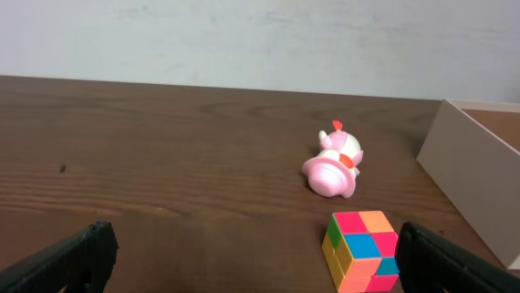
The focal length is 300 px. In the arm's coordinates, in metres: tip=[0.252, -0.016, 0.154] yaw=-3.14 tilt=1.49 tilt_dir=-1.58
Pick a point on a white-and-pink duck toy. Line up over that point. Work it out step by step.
White-and-pink duck toy: at (331, 170)
Where the gripper would land: below the picture
Error right in the picture: about 0.104 m
Error up in the picture: about 0.206 m
Picture right, in the arm's axes = (cos(yaw), sin(yaw)) = (cos(-3.14), sin(-3.14)) = (-1.000, -0.002)
Picture up, in the arm's axes = (-sin(yaw), cos(yaw)) = (0.002, -1.000)
Move = error right * picture right + error up * picture up = 0.104 * (-1.000, -0.002) + 0.206 * (0.002, -1.000) = (-0.104, -0.206) m
Target = tip + move = (0.252, -0.016) + (-0.104, -0.206) = (0.148, -0.222) m
Length of the move = sqrt((-0.104)^2 + (-0.206)^2) = 0.231 m
Lined up already (within 0.02 m)? 0.231 >= 0.02, so no
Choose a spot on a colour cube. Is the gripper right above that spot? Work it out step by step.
Colour cube: at (359, 243)
Where the gripper would land: below the picture
Error right in the picture: about 0.102 m
Error up in the picture: about 0.099 m
Picture right, in the arm's axes = (cos(yaw), sin(yaw)) = (cos(-3.14), sin(-3.14)) = (-1.000, -0.002)
Picture up, in the arm's axes = (-sin(yaw), cos(yaw)) = (0.002, -1.000)
Move = error right * picture right + error up * picture up = 0.102 * (-1.000, -0.002) + 0.099 * (0.002, -1.000) = (-0.102, -0.099) m
Target = tip + move = (0.252, -0.016) + (-0.102, -0.099) = (0.150, -0.115) m
Length of the move = sqrt((-0.102)^2 + (-0.099)^2) = 0.142 m
Lined up (within 0.02 m)? 0.142 >= 0.02, so no
